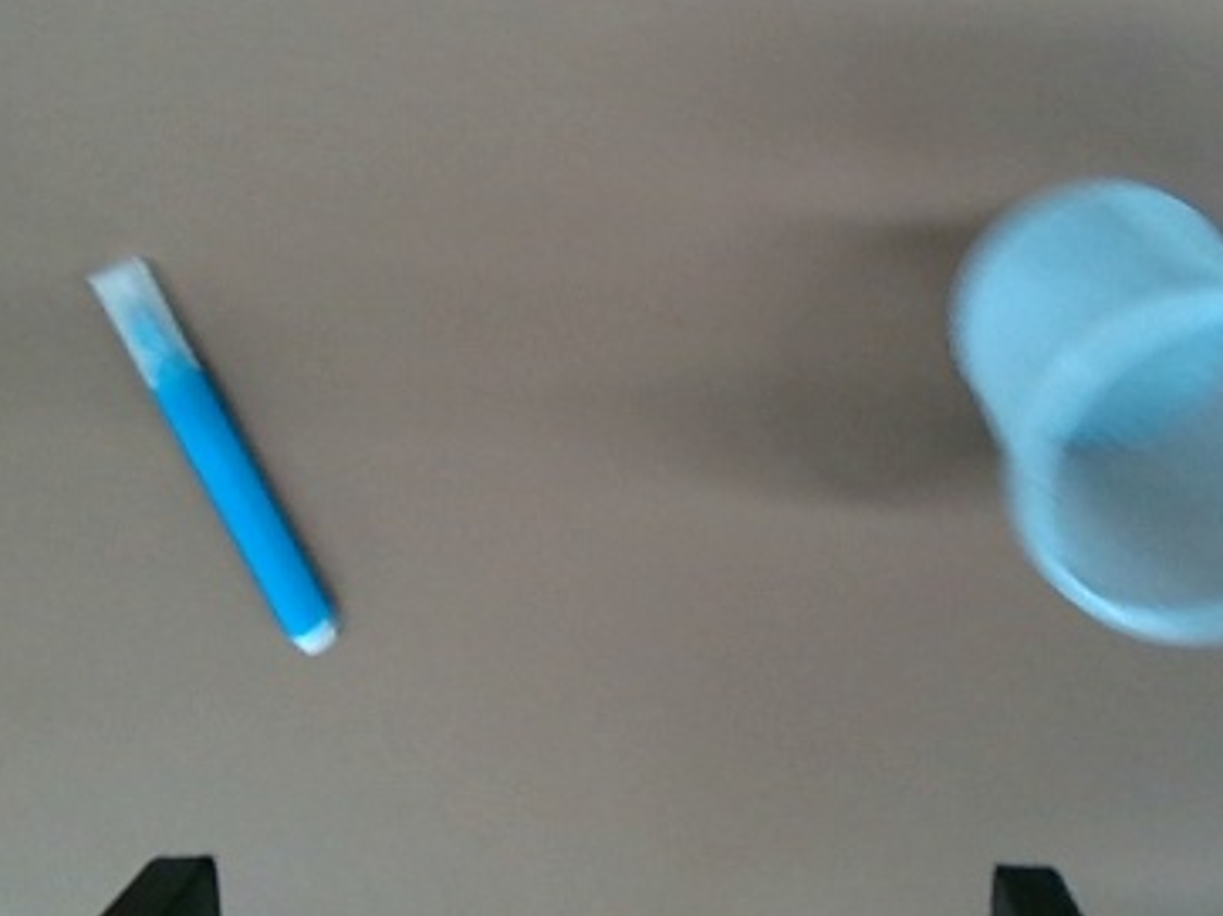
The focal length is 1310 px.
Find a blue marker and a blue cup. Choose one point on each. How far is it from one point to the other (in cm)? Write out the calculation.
Blue marker: pixel (221, 458), depth ≈ 38.7 cm
Blue cup: pixel (1194, 451), depth ≈ 37.5 cm
Offset across the image ≈ 28.4 cm
Depth offset = 38.7 − 37.5 = 1.2 cm
Straight-line distance = √(offset across the image² + depth offset²) = √(28.4² + 1.2²) = 28.4 cm
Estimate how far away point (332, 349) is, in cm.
38.2
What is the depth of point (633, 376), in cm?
38.8
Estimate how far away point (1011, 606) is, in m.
0.428
